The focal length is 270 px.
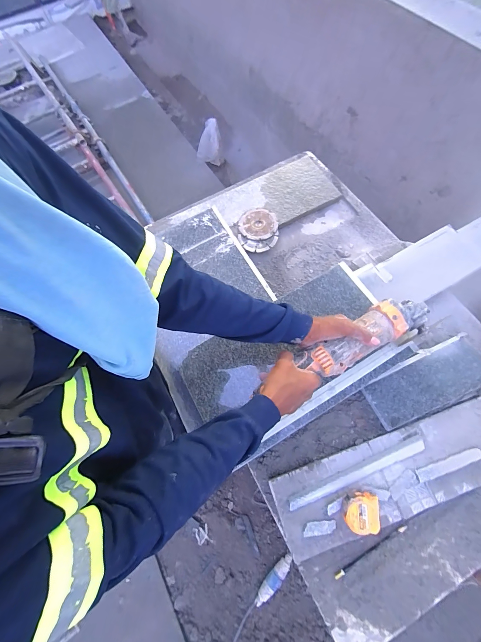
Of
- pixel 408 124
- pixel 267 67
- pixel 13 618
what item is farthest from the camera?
pixel 267 67

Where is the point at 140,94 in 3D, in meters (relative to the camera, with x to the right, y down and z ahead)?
(-0.788, -1.788, 2.180)

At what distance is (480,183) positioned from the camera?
34.23 inches

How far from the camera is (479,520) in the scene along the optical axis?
1.523ft

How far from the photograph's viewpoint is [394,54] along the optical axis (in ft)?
3.010

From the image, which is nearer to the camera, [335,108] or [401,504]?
[401,504]

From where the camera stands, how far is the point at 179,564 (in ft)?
3.558

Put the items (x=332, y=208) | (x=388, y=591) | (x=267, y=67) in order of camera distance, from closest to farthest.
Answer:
(x=388, y=591) < (x=332, y=208) < (x=267, y=67)

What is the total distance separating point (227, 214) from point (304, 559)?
77.2 centimetres

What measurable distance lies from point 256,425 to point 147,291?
0.228m

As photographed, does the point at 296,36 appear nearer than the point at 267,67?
Yes

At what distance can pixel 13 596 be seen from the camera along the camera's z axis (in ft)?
0.626

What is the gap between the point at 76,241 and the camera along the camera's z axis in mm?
219

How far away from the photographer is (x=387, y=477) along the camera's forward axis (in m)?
0.488

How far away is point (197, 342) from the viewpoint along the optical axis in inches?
24.20

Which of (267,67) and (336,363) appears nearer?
(336,363)

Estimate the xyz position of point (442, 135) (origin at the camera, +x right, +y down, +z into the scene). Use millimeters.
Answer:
(692, -636, 907)

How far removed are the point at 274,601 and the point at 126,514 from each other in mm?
1143

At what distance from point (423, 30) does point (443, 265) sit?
2.608 feet

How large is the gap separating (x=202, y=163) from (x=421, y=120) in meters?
1.398

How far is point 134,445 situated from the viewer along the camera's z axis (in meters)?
0.373

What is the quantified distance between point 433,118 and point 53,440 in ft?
4.332

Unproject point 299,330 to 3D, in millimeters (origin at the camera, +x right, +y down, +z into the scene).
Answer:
(101, 16, 466)
